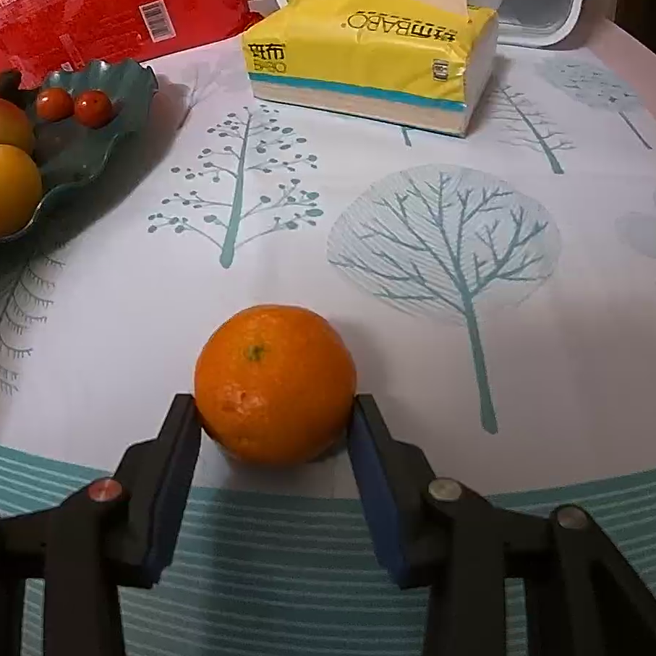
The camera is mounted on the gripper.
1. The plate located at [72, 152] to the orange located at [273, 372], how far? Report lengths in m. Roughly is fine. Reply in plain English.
About 0.23 m apart.
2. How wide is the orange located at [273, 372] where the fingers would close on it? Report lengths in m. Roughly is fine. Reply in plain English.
About 0.04 m.
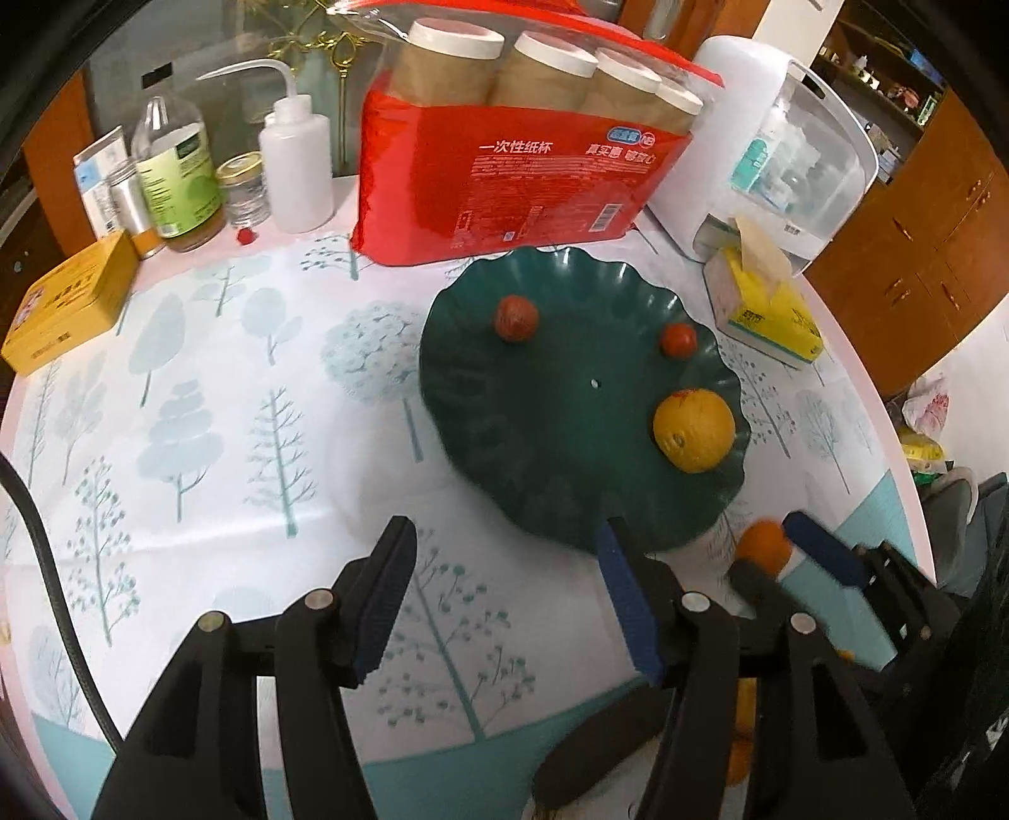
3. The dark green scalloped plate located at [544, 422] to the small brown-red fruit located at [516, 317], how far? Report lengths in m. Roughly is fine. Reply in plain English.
About 0.07 m apart.
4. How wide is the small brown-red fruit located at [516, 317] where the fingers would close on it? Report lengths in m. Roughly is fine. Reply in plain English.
About 0.03 m.
